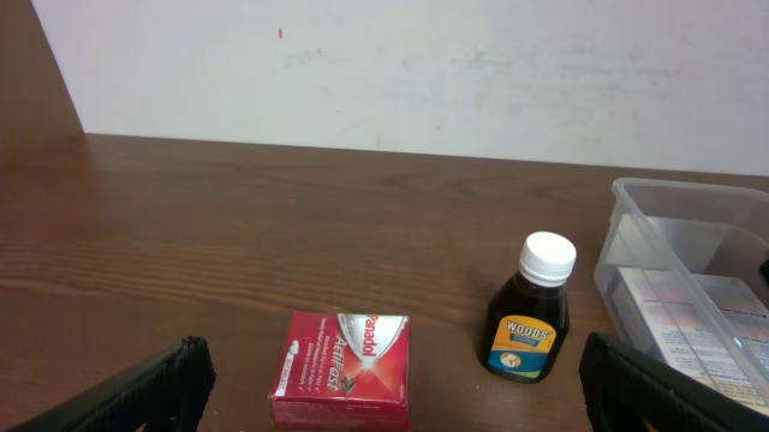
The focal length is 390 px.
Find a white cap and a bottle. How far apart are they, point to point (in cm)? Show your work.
White cap: at (548, 253), depth ≈ 22.9 cm
Bottle: at (526, 313), depth ≈ 24.5 cm
Offset in the image plane ≈ 4.0 cm
Depth offset = 24.5 − 22.9 = 1.6 cm
Straight-line distance = √(offset in the image plane² + depth offset²) = √(4.0² + 1.6²) = 4.3 cm
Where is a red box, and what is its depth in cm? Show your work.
Pixel: (340, 389)
Edges: (281, 368), (406, 373)
Apparent span = √((406 − 281)² + (373 − 368)²) = 125 px
True span ≈ 8.0 cm
Depth = focal length × true span / apparent span = 390 × 8.0 / 125 = 25.0 cm
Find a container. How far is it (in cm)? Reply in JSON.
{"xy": [668, 316], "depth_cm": 26.8}
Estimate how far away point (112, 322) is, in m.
0.315
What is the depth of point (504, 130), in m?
0.592
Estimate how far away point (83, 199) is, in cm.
47.3
